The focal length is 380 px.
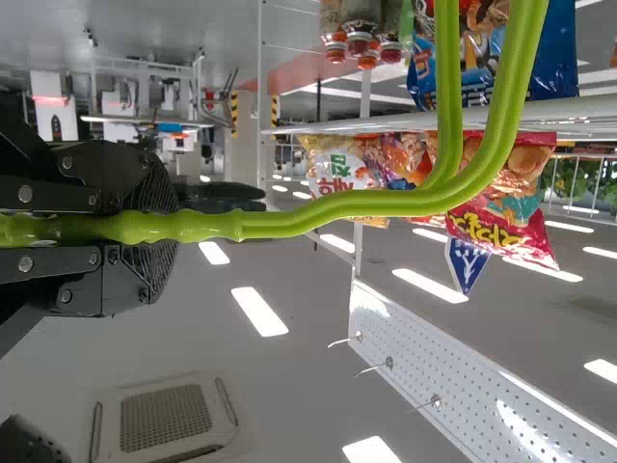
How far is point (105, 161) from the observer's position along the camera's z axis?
0.137 meters

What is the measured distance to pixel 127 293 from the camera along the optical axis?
150 mm

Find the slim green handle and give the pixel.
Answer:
(337, 206)

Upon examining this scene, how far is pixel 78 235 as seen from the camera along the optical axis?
0.442 feet

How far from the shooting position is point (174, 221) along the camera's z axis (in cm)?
14.4

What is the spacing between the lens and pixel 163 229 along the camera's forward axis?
14.4 centimetres

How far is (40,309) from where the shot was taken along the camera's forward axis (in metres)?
0.120
